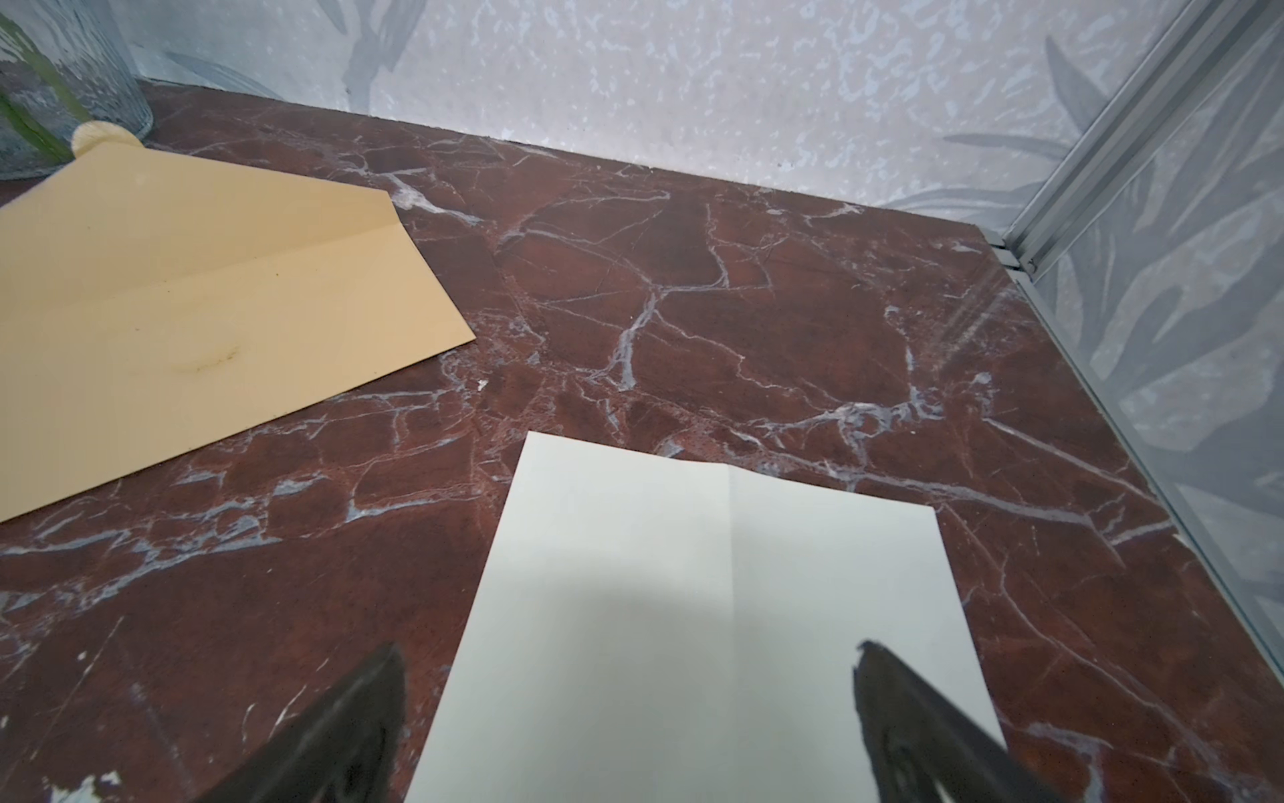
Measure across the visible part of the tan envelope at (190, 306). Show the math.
True size ≈ 15.5 cm
Edge pixels: (123, 127), (238, 432)
Apparent size = √((238 - 123)² + (432 - 127)²) = 326 px
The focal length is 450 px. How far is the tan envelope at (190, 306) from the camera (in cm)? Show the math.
Distance = focal length · true size / apparent size = 450 · 15.5 / 326 = 21.4 cm
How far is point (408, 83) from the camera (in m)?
0.39
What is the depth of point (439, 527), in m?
0.18
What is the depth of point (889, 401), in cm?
24.6
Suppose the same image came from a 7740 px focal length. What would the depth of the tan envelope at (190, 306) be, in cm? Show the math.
Distance = focal length · true size / apparent size = 7740 · 15.5 / 326 = 368.0 cm
